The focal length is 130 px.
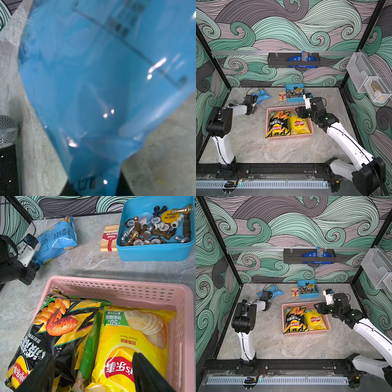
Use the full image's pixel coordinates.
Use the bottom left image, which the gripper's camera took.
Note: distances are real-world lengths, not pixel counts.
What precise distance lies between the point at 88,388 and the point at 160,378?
0.217 meters

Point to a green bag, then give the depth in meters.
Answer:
(89, 348), 0.271 meters

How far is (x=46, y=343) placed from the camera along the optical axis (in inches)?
8.95

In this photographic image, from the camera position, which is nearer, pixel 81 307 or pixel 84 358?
pixel 81 307

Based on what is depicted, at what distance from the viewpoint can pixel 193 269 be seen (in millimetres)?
321

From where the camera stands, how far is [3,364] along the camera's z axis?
407mm

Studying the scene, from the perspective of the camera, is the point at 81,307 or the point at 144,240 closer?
the point at 81,307

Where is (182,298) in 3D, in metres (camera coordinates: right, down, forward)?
(0.159, 0.008, 0.252)

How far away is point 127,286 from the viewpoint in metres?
0.292

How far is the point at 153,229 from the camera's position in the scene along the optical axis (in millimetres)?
381

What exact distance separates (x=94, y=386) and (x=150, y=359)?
11.3cm

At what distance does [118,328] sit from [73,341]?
0.090 m

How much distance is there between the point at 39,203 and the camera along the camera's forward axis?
608 millimetres

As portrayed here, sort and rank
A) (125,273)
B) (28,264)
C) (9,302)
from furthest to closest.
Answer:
(9,302), (28,264), (125,273)

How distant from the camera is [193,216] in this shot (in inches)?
12.83

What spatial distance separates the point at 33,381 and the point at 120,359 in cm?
19.4

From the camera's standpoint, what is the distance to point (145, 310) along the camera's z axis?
0.285 meters

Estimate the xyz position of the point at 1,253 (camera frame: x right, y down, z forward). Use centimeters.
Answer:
(-25.9, -10.1, 32.2)
